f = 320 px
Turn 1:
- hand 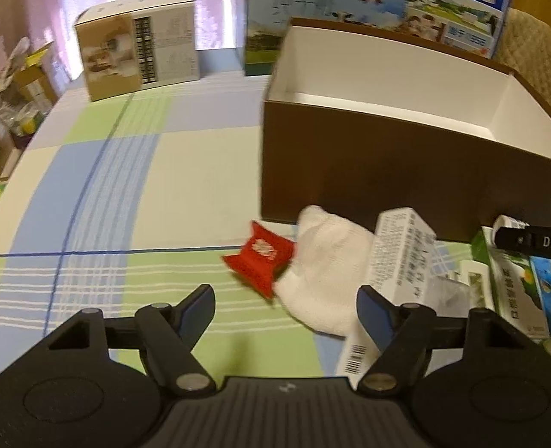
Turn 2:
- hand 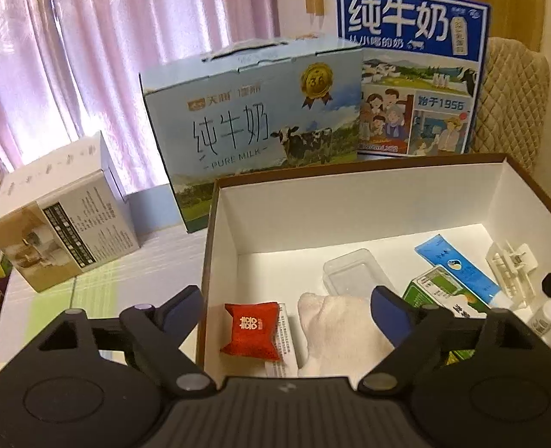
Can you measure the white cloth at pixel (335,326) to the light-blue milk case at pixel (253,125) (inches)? 9.6 inches.
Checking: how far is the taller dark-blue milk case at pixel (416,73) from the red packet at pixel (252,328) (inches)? 15.9 inches.
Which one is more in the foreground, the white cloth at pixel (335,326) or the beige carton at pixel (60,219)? The white cloth.
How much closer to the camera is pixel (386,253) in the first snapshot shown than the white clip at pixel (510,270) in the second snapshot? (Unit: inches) 3.3 inches.
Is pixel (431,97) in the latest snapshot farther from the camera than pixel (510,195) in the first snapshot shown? Yes.
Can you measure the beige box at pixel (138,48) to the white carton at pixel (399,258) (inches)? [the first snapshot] 16.8 inches.
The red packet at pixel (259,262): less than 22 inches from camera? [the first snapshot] Yes.
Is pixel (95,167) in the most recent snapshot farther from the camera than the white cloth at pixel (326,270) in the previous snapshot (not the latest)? Yes.
